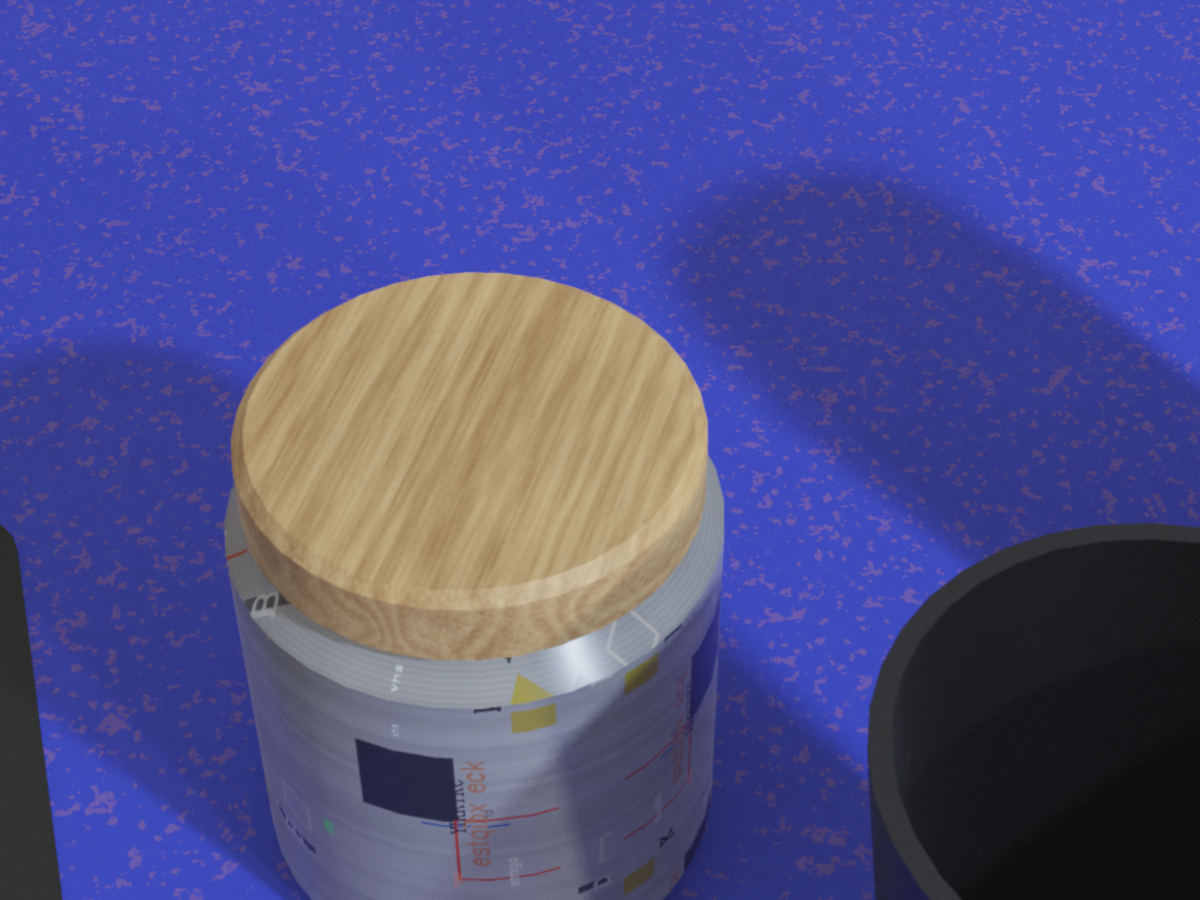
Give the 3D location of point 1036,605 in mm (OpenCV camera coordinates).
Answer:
(60, 21, 316)

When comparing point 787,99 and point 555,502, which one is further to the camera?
point 787,99

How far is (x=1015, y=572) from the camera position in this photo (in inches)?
12.22

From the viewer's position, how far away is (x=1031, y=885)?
35.5 centimetres

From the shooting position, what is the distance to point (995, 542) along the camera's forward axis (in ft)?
1.504

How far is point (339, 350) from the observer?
0.358 meters

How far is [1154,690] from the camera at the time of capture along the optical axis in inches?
12.97

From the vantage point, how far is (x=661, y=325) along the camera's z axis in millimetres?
504

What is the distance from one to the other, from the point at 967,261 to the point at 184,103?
192mm

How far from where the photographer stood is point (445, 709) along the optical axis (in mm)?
334

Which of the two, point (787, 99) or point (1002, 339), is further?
point (787, 99)

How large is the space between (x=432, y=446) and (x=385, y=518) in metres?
0.016

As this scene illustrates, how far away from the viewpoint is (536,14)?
1.925ft

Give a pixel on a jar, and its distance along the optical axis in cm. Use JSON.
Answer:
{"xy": [479, 595], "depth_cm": 32.3}

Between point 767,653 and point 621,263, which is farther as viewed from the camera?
point 621,263

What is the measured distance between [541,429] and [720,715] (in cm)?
10.3

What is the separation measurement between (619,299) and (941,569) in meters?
0.101

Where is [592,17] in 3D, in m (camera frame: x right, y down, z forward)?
(-0.002, -0.109, 0.586)
